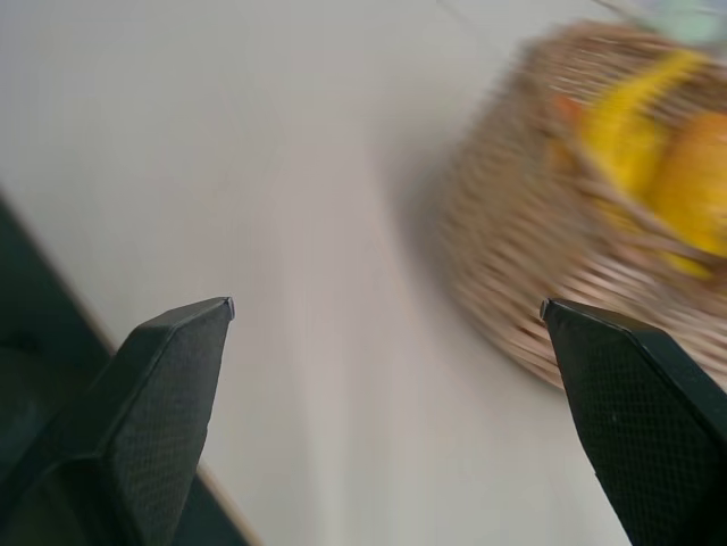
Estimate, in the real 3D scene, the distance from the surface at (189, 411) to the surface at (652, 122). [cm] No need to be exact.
28 cm
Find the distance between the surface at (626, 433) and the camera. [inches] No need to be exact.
3 in
